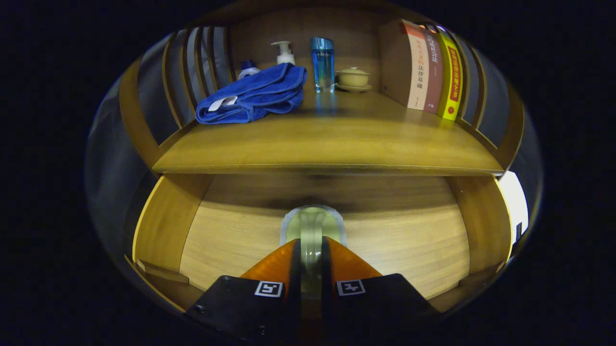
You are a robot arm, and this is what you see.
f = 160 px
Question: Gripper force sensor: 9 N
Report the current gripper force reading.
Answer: The gripper force sensor reads 9 N.

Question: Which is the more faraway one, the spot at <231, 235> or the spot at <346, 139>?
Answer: the spot at <231, 235>

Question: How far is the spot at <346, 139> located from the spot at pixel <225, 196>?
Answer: approx. 22.8 cm

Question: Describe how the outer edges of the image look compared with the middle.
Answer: Very dark, almost black.

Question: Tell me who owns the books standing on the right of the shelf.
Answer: I can't tell from the photo who owns the books.

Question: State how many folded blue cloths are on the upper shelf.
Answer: There is one blue cloth on the upper shelf.

